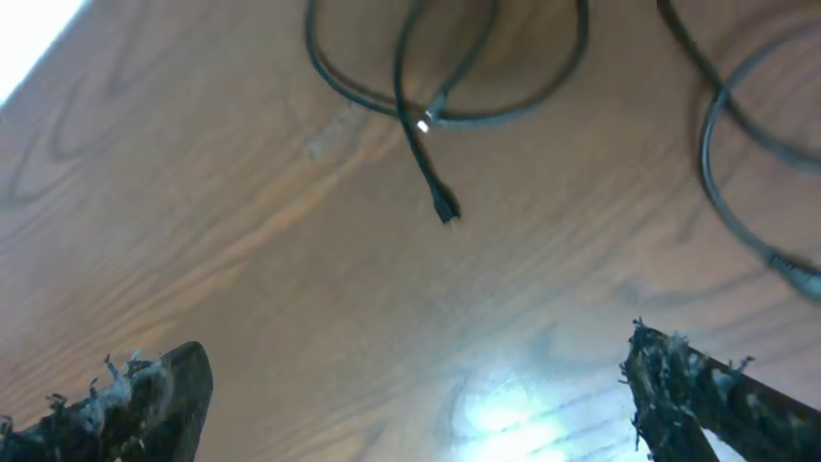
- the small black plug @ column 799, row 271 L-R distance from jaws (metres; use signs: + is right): +0.244
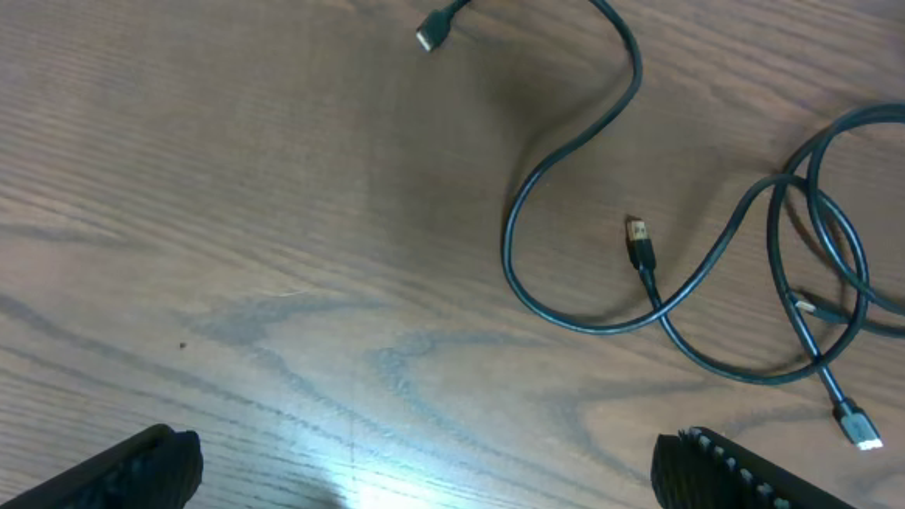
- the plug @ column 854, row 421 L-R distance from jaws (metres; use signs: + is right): +0.266
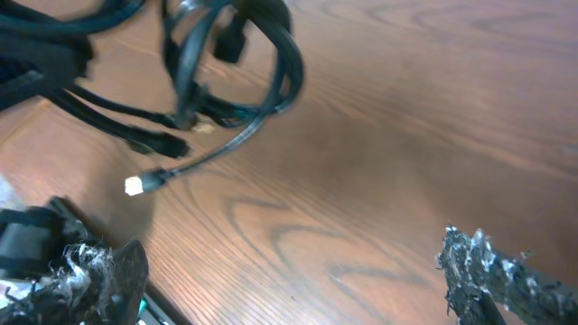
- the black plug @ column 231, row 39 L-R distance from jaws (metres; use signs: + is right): -0.032
